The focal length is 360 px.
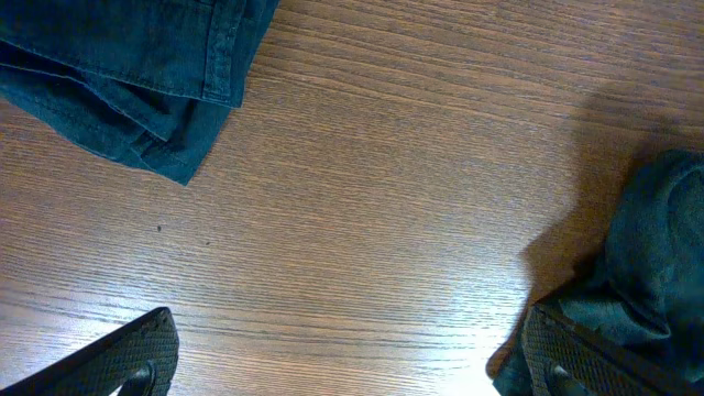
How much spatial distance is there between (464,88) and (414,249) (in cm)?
9.8

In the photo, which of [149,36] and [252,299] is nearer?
[149,36]

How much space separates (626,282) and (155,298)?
0.952 ft

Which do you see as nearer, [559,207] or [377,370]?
[559,207]

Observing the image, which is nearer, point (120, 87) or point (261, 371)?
point (120, 87)

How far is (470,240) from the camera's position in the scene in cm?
22.0

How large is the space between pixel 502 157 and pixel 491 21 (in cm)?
7.5

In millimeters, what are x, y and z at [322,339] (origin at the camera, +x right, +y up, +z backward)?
(-20, -92, -234)

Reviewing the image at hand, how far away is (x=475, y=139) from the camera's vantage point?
0.206 meters

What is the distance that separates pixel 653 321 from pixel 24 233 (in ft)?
1.244

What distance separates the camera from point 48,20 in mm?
155

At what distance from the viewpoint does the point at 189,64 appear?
0.153 metres

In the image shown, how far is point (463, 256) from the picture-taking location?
8.77 inches

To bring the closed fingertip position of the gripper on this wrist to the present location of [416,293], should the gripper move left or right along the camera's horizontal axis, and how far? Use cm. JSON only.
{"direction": "right", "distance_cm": 4.1}

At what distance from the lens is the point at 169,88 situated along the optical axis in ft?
0.511

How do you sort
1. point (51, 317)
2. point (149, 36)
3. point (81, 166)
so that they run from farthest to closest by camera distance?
1. point (51, 317)
2. point (81, 166)
3. point (149, 36)

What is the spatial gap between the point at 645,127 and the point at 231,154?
24.1 centimetres

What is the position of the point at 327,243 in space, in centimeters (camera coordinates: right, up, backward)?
(-1.6, -2.7, -21.9)

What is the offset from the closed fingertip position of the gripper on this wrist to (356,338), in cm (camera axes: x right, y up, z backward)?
(0.4, -5.8, -13.9)

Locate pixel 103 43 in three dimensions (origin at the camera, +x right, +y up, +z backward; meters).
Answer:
(-0.111, 0.069, -0.157)

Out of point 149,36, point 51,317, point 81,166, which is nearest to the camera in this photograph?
point 149,36

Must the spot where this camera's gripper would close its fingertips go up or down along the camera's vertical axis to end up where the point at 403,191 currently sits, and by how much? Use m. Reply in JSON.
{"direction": "up", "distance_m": 0.038}

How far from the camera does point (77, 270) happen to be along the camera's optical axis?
0.717 ft

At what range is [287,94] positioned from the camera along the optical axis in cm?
19.7

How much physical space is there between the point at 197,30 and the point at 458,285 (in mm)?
199

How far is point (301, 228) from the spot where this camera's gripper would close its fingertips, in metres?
0.125

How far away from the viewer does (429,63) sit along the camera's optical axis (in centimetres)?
19.5
